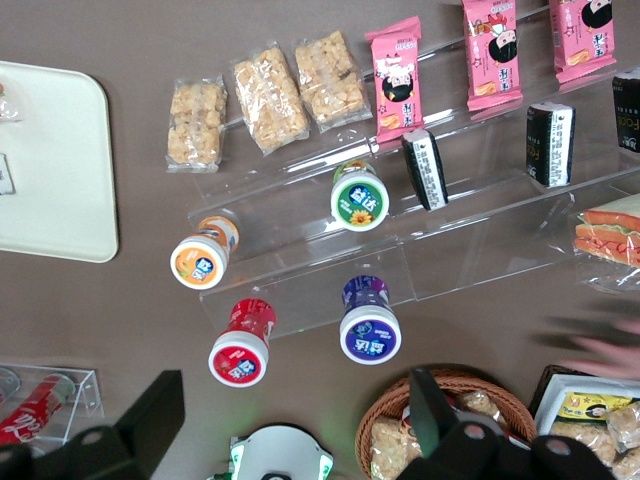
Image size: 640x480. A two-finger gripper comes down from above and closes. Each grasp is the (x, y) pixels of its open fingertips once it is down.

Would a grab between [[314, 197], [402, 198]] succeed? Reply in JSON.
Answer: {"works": true}

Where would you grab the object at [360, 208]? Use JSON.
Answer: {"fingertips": [[321, 201], [395, 189]]}

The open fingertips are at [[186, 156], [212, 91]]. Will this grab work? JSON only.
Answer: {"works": false, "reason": "finger_hits_object"}

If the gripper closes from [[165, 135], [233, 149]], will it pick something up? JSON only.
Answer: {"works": true}

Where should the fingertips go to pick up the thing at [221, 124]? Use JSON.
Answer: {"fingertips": [[164, 121], [233, 130]]}

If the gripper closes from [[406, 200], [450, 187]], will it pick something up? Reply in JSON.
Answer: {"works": true}

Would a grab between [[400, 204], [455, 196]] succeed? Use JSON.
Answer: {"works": true}

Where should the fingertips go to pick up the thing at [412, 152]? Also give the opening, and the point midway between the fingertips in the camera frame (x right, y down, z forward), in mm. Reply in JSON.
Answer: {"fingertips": [[398, 175], [447, 160]], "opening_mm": 52, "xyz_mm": [104, -76, 406]}

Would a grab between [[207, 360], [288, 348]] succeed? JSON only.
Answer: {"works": true}

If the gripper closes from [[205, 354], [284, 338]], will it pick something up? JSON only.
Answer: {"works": true}

